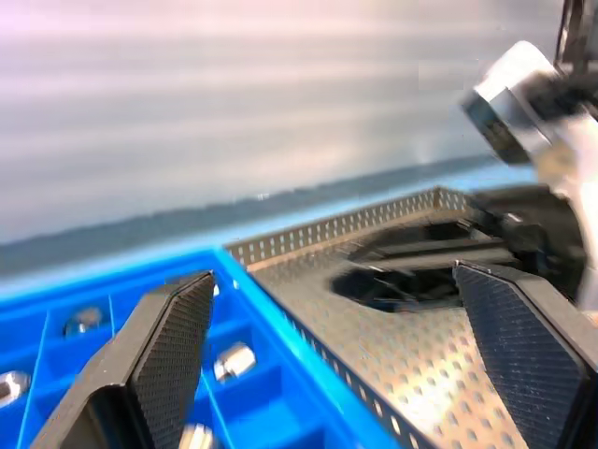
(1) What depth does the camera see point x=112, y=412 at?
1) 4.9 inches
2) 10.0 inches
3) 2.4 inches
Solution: 3)
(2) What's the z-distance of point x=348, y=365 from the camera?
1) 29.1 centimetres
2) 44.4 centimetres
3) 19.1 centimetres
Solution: 1)
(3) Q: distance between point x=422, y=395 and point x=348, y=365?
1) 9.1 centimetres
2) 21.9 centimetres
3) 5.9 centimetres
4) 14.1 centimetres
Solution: 3)
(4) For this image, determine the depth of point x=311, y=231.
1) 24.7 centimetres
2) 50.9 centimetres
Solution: 2)
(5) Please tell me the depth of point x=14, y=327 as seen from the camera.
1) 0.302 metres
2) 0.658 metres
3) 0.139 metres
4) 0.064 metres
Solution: 1)
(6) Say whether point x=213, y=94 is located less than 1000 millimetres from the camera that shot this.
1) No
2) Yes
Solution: 2)
